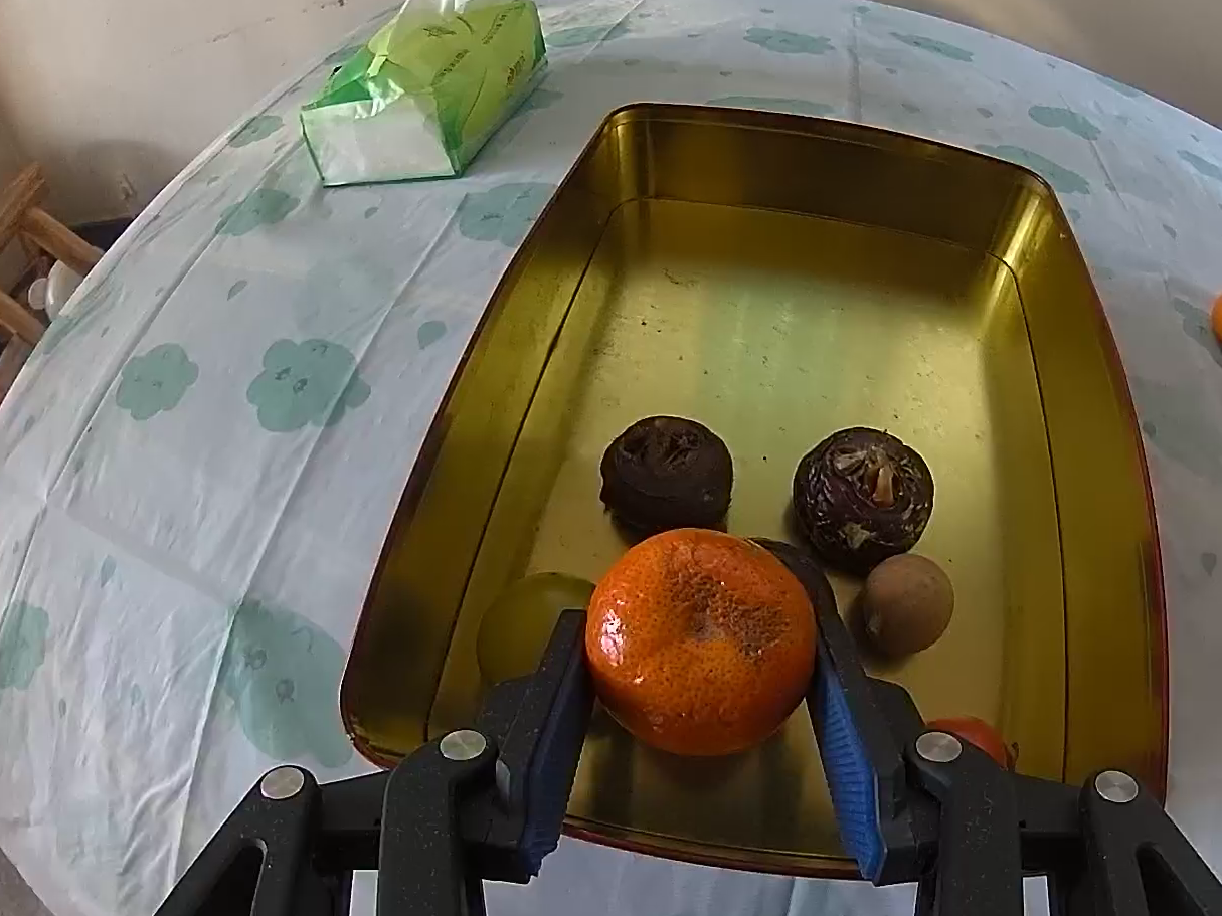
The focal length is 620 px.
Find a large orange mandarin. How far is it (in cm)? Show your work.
Pixel: (701, 642)
Endpoints: (586, 635), (814, 650)
Size in the image = √((814 - 586)² + (650 - 635)²) = 228 px
True size ≈ 3.8 cm
Distance = focal length · true size / size in the image = 620 · 3.8 / 228 = 10.3 cm
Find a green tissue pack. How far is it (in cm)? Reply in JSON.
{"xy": [429, 88], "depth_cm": 23.2}
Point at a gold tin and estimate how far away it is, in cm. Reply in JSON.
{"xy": [1123, 430], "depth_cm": 14.0}
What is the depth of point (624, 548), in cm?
17.2
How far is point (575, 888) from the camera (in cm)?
12.6
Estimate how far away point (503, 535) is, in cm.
17.3
